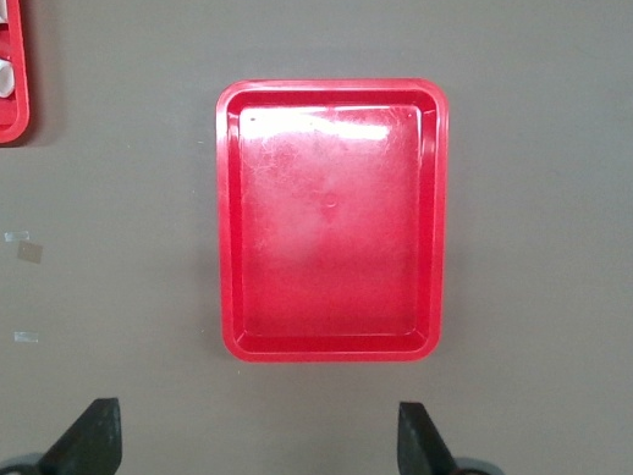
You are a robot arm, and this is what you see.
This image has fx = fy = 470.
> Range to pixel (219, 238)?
about 580mm
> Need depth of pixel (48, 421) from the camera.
about 605mm
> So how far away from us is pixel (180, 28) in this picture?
about 546mm
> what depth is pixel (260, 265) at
about 585mm
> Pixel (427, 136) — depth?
about 560mm
